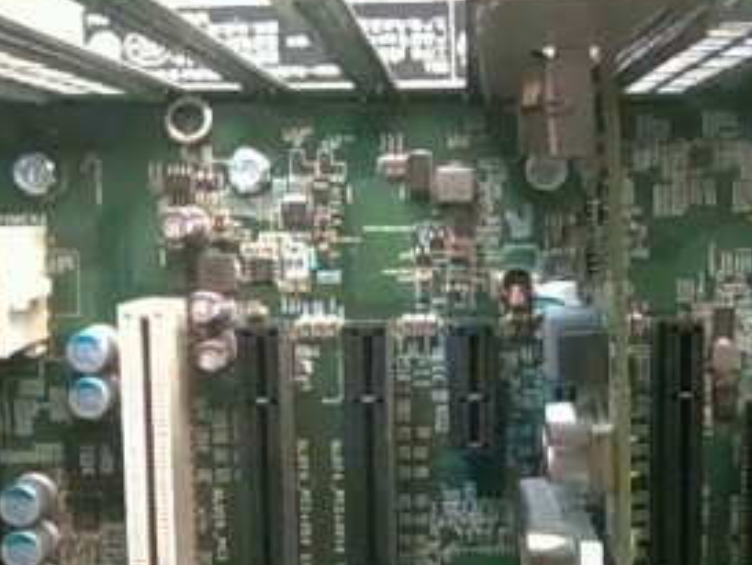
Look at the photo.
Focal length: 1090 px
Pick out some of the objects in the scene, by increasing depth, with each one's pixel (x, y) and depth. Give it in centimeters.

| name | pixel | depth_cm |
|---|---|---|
| blue silver capacitor | [92, 351] | 20.9 |
| blue silver capacitor | [92, 398] | 20.9 |
| black PCIe slot | [472, 351] | 20.9 |

